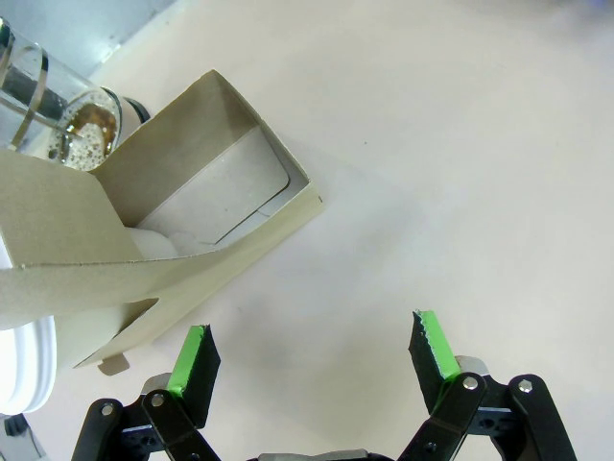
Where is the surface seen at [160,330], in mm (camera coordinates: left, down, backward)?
(114, 74, -248)

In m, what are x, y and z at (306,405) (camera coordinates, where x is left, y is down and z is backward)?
(0.000, 0.126, -0.238)

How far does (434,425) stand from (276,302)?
180mm

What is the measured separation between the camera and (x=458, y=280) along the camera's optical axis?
0.752 feet

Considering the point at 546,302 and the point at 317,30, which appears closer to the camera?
the point at 546,302

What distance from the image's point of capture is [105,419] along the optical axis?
0.270 feet

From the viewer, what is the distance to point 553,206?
22.1 cm

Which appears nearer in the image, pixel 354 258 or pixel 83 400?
pixel 354 258

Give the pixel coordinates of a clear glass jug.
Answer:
(37, 86)

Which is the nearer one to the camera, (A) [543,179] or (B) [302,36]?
(A) [543,179]

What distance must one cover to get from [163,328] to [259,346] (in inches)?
2.98

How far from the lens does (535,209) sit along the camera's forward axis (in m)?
0.223

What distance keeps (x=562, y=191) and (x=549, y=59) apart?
123mm

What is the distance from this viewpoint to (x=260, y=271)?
0.250 metres

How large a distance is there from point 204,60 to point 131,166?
0.413ft

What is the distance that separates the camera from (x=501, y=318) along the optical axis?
0.728ft

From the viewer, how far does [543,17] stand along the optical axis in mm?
229

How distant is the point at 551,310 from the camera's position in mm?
215
